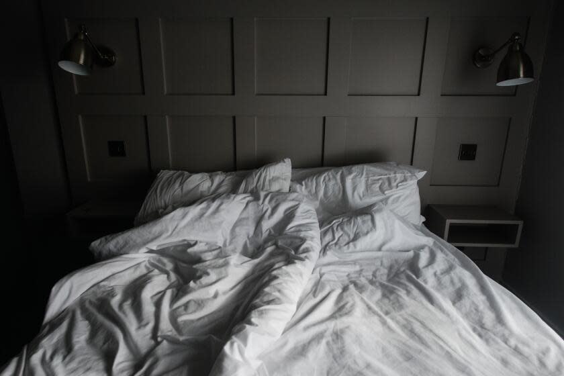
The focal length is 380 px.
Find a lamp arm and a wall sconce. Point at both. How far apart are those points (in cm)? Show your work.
Lamp arm: at (93, 45), depth ≈ 173.9 cm
Wall sconce: at (509, 64), depth ≈ 157.1 cm
Gap in the image plane ≈ 178.7 cm
Depth gap = 173.9 - 157.1 = 16.8 cm
Distance = √(gap in the image plane² + depth gap²) = √(178.7² + 16.8²) = 179.5 cm
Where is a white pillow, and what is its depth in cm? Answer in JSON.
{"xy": [209, 186], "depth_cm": 173.3}
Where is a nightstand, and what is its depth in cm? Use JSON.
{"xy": [477, 233], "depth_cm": 195.8}
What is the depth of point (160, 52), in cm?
187.8
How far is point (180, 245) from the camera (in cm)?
138.2
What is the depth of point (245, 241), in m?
1.440
